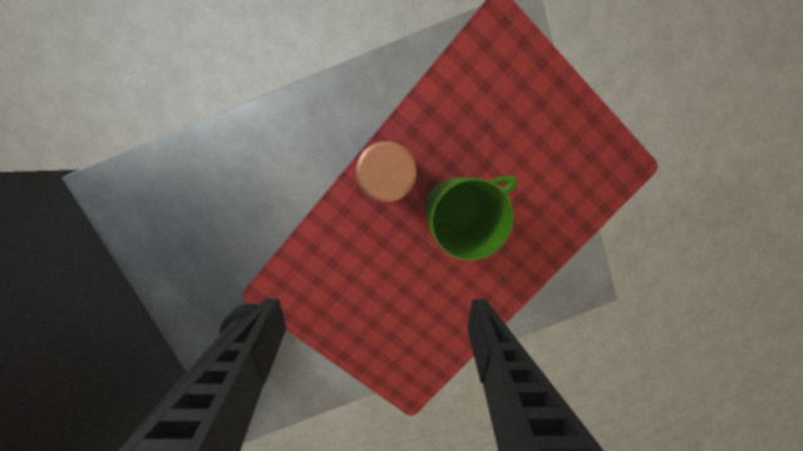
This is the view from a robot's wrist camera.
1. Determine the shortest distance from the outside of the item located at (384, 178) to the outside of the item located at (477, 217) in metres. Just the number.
0.03
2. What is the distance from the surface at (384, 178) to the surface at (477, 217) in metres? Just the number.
0.19
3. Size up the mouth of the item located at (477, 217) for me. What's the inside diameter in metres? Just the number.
0.09
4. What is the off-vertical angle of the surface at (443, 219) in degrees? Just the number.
90
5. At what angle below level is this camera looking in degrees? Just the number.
78
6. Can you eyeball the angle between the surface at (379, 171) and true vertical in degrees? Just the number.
90
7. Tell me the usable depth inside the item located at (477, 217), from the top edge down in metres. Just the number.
0.11
